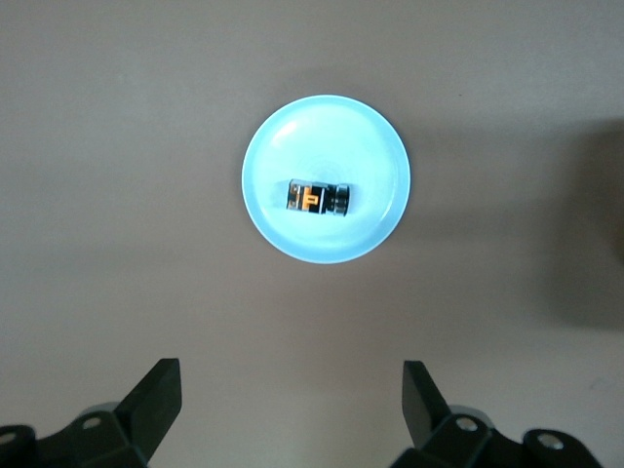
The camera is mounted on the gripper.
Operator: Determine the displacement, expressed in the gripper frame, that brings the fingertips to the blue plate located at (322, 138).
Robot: Right 1.8 cm, up 14.9 cm, forward 26.7 cm
